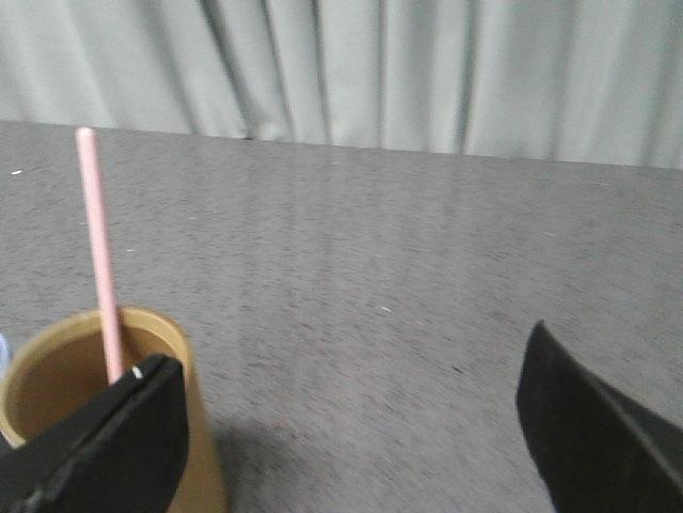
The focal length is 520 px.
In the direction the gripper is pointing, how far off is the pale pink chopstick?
approximately 15.3 cm

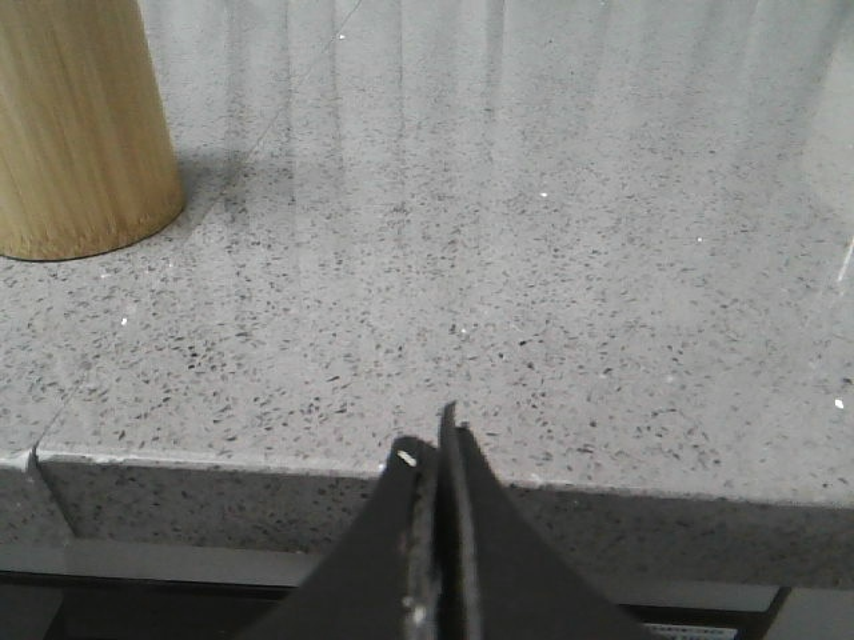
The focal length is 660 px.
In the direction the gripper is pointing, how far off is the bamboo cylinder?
approximately 14.6 cm

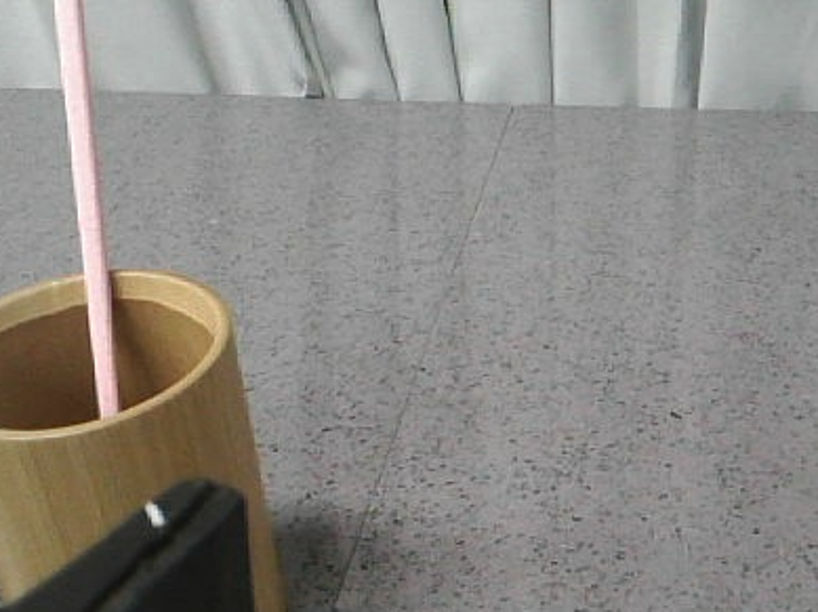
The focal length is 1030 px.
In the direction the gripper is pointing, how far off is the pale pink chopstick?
approximately 22.8 cm

